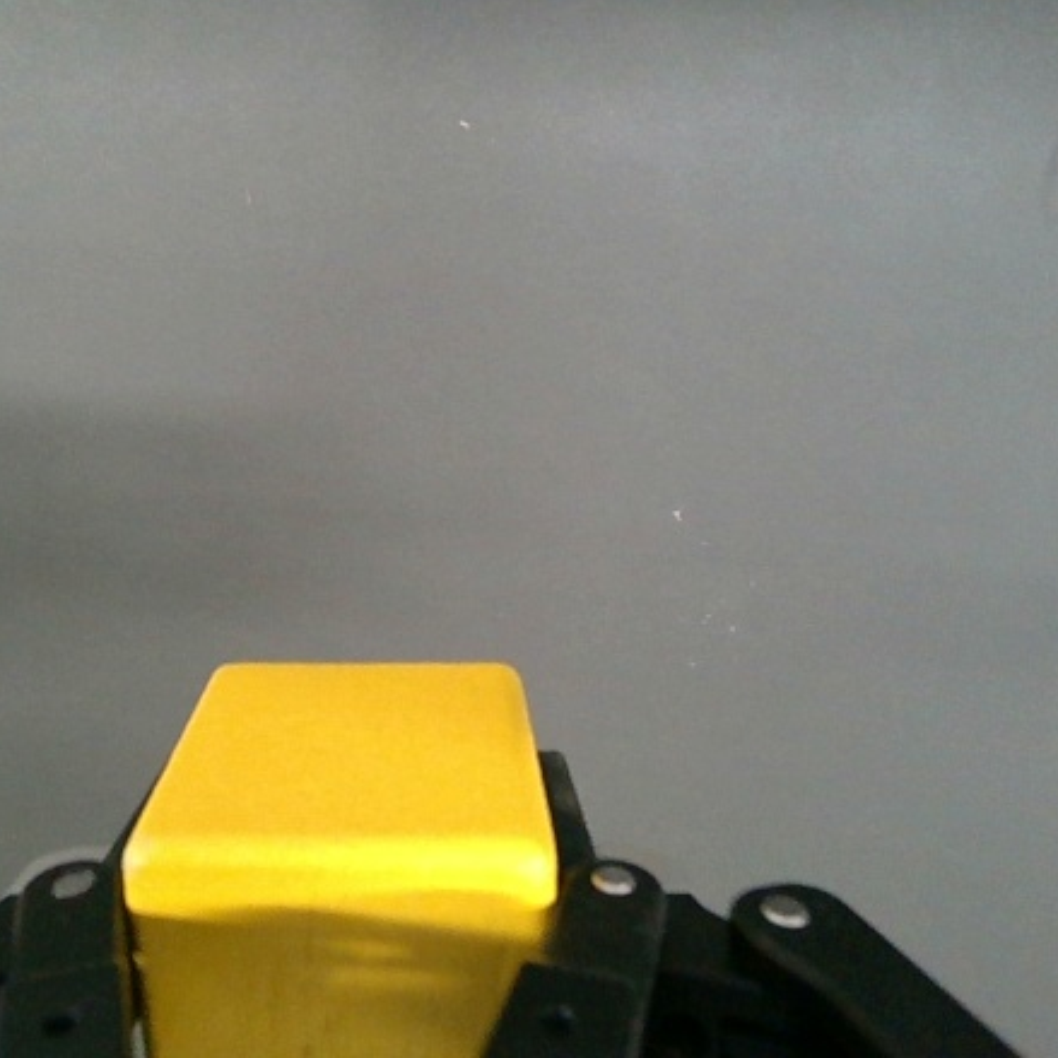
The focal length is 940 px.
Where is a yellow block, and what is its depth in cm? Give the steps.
Position in the image: (341, 859)
Endpoints: (124, 861), (555, 861)
Span in pixels = 555 - 124 = 431 px
Physical span ≈ 4.9 cm
Distance from the camera = focal length * physical span / span in pixels = 940 * 4.9 / 431 = 10.7 cm
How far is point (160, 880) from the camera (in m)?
0.105
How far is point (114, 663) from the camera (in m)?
0.617
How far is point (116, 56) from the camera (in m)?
0.505
